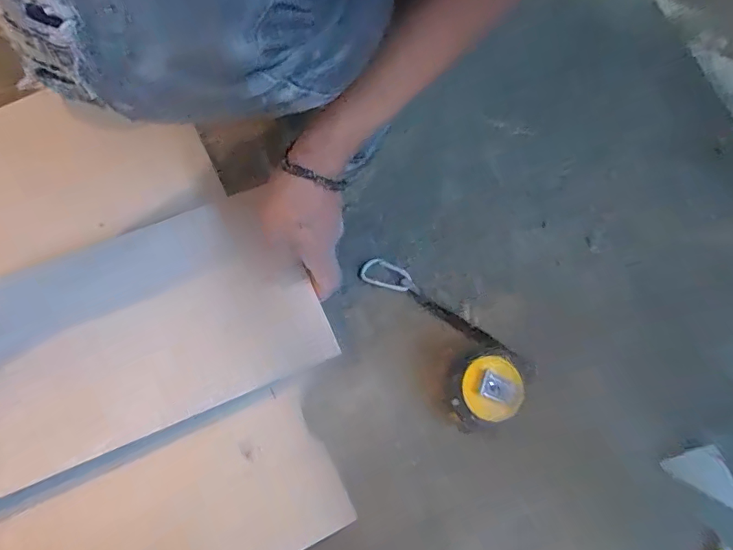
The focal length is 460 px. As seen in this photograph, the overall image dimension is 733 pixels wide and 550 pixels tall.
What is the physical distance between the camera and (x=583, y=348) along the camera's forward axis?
456 mm

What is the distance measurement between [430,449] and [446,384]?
0.06 m

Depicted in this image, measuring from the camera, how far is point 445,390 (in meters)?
0.45

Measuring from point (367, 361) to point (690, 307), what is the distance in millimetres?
321

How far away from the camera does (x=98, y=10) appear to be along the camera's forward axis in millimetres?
136

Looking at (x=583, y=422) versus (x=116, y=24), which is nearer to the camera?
(x=116, y=24)

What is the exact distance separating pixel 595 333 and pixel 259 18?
1.391 feet

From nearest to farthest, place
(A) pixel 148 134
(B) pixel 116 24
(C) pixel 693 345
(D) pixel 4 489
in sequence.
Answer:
1. (B) pixel 116 24
2. (D) pixel 4 489
3. (C) pixel 693 345
4. (A) pixel 148 134

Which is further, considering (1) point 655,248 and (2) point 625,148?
(2) point 625,148

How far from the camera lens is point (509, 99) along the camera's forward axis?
0.56 meters

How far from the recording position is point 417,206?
1.696 feet

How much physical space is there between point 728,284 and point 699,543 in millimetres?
240

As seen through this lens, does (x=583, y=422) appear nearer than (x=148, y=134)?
Yes

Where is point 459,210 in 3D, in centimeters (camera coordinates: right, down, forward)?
(10.2, -7.2, 51.5)

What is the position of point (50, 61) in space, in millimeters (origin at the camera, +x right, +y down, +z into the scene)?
(-111, -75, 152)

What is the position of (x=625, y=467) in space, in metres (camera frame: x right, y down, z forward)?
(0.224, 0.168, 0.414)

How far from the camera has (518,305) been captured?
471mm

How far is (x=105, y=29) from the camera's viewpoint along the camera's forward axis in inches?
5.53

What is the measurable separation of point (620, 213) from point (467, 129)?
0.621ft

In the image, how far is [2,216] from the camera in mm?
493

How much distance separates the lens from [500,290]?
1.567ft

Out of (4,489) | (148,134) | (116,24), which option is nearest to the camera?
(116,24)
